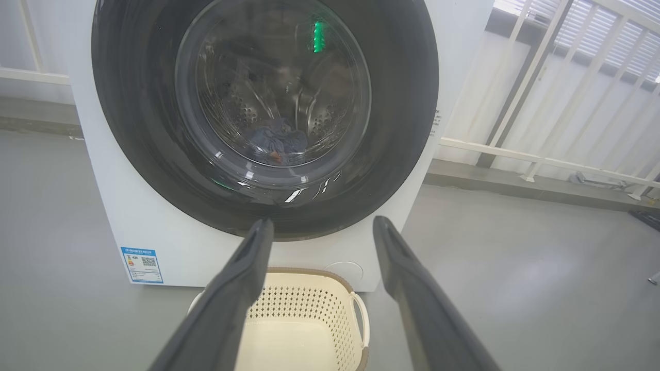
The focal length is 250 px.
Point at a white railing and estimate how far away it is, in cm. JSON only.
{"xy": [544, 157], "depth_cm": 156.8}
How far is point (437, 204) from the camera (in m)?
1.212
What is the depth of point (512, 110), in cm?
139.1
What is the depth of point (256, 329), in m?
0.523
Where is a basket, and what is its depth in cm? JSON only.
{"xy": [301, 330], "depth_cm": 54.2}
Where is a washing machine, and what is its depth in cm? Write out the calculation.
Location: (262, 111)
Edge pixels: (86, 145), (436, 145)
Span in the image = 436 - 86 = 350 px
Real span: about 57.5 cm
Distance = focal length * real span / span in the image = 250 * 57.5 / 350 = 41.1 cm
